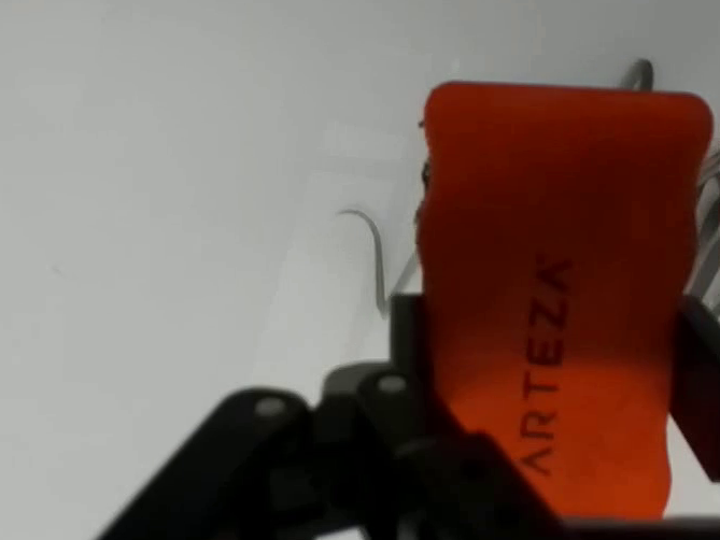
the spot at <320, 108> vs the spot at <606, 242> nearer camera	spot at <606, 242>
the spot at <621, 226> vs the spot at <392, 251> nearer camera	spot at <621, 226>
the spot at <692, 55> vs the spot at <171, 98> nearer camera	spot at <692, 55>
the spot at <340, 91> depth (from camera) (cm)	28.5
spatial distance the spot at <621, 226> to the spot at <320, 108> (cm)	16.5
